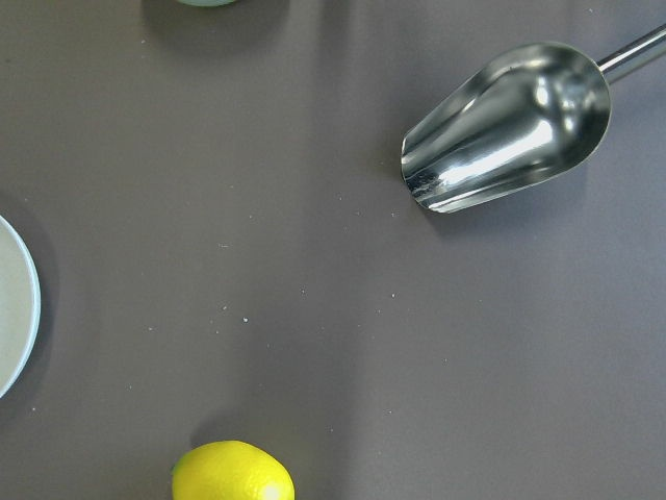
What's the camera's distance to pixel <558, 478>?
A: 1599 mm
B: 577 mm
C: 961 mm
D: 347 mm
D
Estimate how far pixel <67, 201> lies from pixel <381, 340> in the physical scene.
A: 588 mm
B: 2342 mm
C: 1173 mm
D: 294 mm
D
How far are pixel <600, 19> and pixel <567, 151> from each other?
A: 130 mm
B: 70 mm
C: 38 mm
A
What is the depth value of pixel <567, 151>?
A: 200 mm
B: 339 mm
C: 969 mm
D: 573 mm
B
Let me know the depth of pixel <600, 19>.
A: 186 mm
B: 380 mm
B
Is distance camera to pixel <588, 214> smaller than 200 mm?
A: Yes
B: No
B
